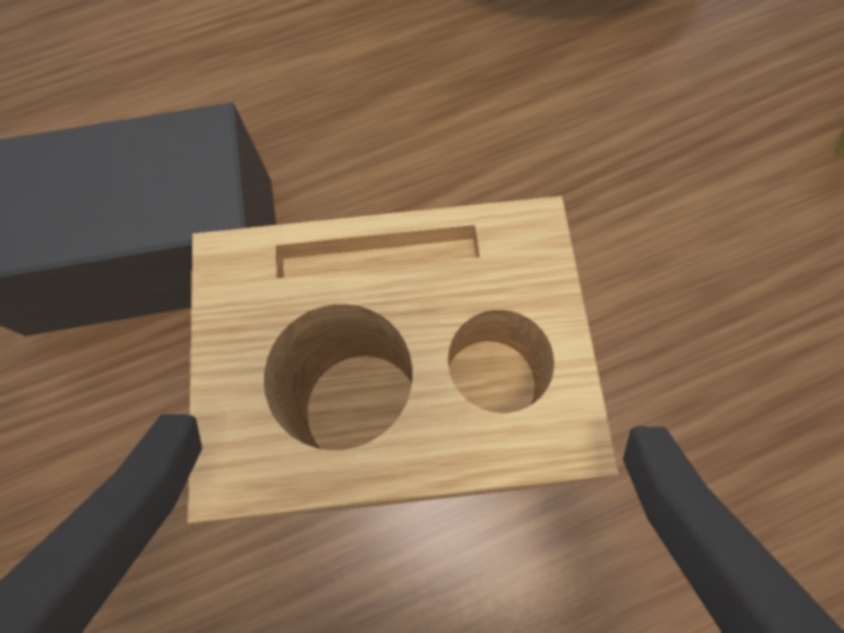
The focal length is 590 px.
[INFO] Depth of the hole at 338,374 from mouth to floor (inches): 2.2 in
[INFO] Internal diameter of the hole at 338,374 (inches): 1.5 in
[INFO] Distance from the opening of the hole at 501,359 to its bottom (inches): 1.2 in
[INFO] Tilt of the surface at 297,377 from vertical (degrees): 0 degrees
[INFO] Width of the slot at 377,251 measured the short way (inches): 0.4 in
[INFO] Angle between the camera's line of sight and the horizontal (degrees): 72 degrees
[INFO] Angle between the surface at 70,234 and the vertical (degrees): 90 degrees
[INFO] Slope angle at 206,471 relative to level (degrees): 0 degrees
